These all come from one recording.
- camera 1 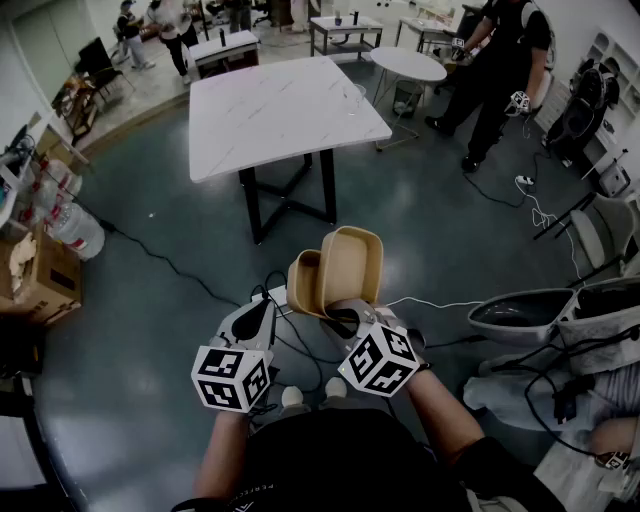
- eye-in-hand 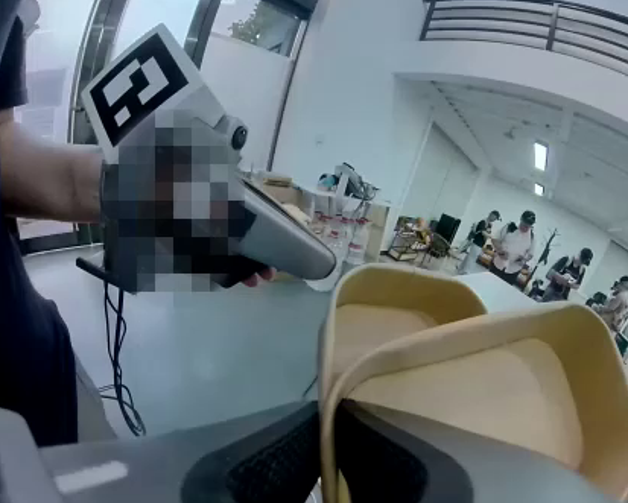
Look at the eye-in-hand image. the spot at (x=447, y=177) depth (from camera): 4.67 meters
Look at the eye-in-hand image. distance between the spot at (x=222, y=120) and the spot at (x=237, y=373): 1.17 meters
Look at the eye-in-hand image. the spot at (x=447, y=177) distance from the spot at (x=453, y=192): 0.68 meters
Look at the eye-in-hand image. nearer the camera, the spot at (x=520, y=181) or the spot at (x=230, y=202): the spot at (x=230, y=202)
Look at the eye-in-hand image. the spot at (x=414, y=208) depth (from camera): 4.41 meters
